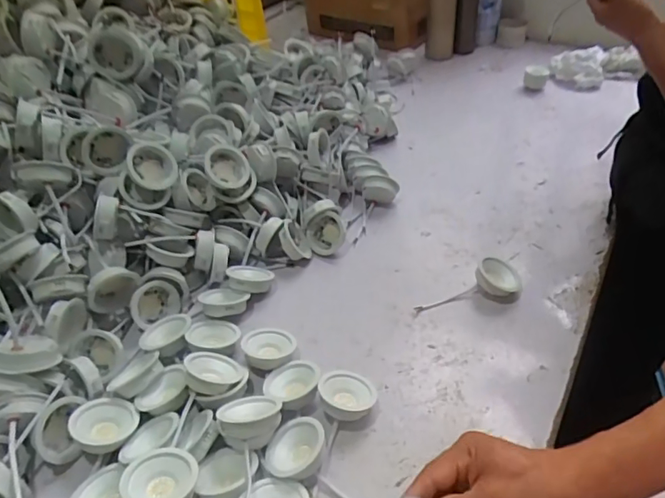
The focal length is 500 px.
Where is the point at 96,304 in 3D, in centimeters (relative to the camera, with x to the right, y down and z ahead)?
(-32.4, 7.6, 71.6)

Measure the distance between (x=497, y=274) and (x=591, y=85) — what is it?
0.739 metres

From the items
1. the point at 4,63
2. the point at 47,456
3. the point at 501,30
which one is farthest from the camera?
the point at 501,30

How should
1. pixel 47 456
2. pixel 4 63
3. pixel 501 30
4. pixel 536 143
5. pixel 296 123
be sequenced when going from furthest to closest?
pixel 501 30 → pixel 536 143 → pixel 296 123 → pixel 4 63 → pixel 47 456

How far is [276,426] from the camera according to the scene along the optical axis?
564 millimetres

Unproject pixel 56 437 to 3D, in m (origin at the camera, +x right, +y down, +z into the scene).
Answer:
(-0.320, 0.220, 0.606)

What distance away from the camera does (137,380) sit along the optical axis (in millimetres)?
641

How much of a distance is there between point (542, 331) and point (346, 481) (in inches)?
13.18

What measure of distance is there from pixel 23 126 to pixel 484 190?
75.1cm

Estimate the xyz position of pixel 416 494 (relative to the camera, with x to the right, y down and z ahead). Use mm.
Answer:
(60, 174, 352)

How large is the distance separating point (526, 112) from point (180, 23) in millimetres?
786

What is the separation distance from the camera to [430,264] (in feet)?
2.606

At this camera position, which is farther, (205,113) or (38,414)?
(205,113)

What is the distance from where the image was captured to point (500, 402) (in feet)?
1.984

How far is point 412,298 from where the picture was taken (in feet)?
2.421

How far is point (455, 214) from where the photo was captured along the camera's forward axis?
0.888 meters

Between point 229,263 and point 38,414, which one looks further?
point 229,263

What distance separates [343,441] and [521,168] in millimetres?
653

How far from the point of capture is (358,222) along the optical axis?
87.8 centimetres

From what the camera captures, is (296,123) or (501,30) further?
(501,30)

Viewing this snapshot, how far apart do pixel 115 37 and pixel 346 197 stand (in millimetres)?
443

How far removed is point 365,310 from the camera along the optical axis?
0.735 metres

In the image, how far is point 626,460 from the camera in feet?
1.105
